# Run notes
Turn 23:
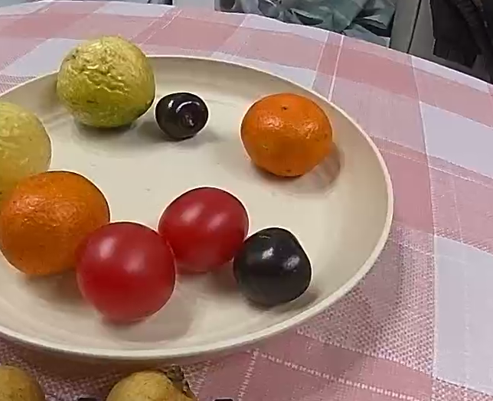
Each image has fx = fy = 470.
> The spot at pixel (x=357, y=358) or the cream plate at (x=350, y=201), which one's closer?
the spot at pixel (x=357, y=358)
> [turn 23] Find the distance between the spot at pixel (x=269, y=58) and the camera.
13.5 inches
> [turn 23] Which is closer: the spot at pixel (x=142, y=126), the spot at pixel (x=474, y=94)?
the spot at pixel (x=142, y=126)
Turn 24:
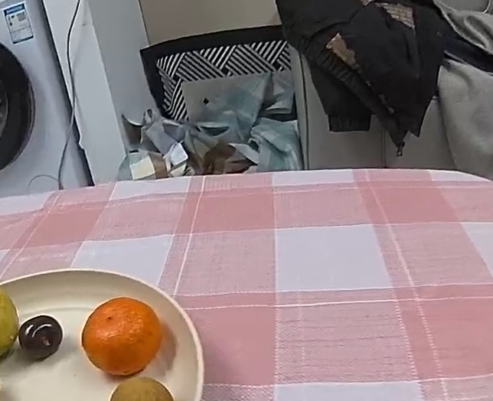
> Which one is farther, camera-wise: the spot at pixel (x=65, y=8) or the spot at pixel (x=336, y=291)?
the spot at pixel (x=65, y=8)
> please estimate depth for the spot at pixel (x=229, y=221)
14.4 inches
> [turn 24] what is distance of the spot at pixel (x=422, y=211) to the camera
14.0 inches
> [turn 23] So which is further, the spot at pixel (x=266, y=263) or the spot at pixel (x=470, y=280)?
the spot at pixel (x=470, y=280)
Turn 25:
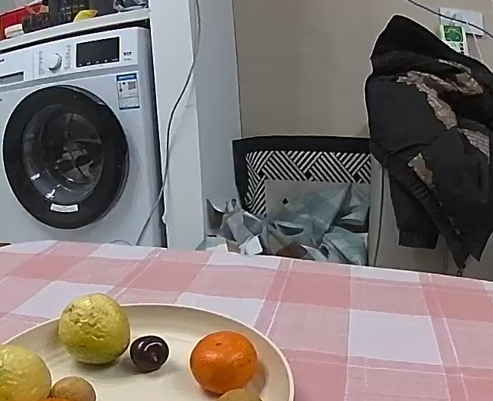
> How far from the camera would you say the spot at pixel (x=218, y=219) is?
58.3 inches
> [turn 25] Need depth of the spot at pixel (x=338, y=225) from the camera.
68.7 inches
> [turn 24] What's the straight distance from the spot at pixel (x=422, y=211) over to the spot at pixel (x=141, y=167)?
41.1 inches
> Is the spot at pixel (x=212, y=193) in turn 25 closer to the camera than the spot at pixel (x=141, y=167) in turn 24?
no
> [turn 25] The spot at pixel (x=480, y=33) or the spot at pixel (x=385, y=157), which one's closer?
the spot at pixel (x=385, y=157)
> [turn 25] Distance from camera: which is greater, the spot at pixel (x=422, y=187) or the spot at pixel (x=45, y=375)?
the spot at pixel (x=422, y=187)
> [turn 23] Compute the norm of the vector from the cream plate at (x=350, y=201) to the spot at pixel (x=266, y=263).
2.5 inches
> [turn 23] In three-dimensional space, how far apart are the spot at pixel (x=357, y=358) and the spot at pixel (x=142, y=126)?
6.2 inches
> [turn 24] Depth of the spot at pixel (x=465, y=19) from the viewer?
42.2 inches
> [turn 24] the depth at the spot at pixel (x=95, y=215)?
15.8 inches
